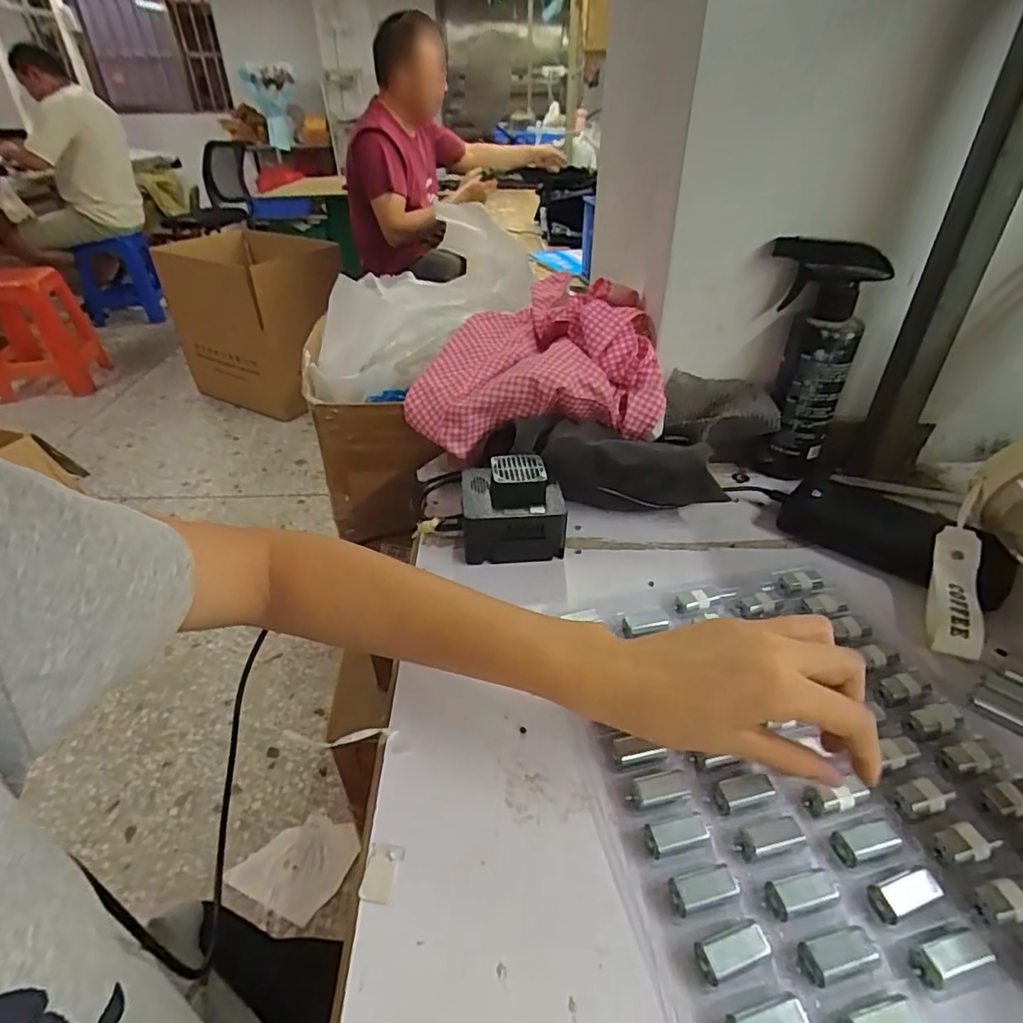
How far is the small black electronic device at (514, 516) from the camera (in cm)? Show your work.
Edges: (514, 454), (514, 563)
Physical size ≈ 8.6 cm
Apparent size = 563 - 454 = 109 px
Focal length ≈ 580 px
Distance = focal length * physical size / apparent size = 580 * 8.6 / 109 = 45.8 cm
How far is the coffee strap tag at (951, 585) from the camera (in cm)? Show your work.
Edges: (955, 525), (954, 657)
Physical size ≈ 9.1 cm
Apparent size = sqrt((955 - 954)^2 + (657 - 525)^2) = 132 px
Distance = focal length * physical size / apparent size = 580 * 9.1 / 132 = 40.0 cm
